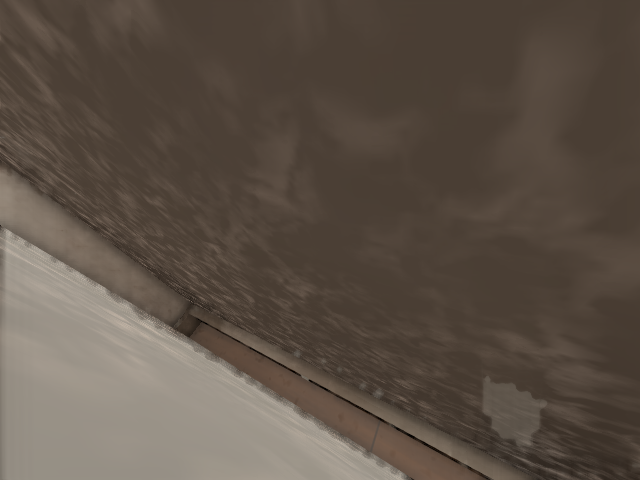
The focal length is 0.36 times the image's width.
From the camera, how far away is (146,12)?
12.1cm

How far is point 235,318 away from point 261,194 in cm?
73.3

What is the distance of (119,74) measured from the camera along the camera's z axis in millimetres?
165

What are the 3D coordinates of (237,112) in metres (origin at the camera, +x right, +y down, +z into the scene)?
(-0.047, -0.073, 0.142)

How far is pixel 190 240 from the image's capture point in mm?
380

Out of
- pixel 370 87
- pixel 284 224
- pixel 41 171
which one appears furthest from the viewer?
pixel 41 171

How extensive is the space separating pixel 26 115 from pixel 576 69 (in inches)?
19.63

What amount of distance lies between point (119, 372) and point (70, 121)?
0.323 metres

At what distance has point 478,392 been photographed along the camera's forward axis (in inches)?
11.81

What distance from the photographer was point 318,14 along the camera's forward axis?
89 mm

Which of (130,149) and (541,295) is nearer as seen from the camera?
(541,295)

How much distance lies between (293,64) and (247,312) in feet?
1.991

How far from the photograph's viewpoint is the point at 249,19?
0.101 m

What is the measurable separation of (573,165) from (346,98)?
88 millimetres

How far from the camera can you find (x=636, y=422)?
19.2 cm

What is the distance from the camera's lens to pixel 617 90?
7.0 cm

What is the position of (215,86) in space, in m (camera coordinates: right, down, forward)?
(-0.057, -0.084, 0.135)

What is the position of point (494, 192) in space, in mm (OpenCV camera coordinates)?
(76, -21, 108)

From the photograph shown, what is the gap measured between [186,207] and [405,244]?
248 mm

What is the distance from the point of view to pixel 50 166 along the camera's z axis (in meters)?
0.436

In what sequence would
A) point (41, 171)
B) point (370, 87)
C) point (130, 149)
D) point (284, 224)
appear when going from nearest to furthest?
point (370, 87), point (284, 224), point (130, 149), point (41, 171)

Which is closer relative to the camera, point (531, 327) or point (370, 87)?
point (370, 87)

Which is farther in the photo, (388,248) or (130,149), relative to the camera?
(130,149)
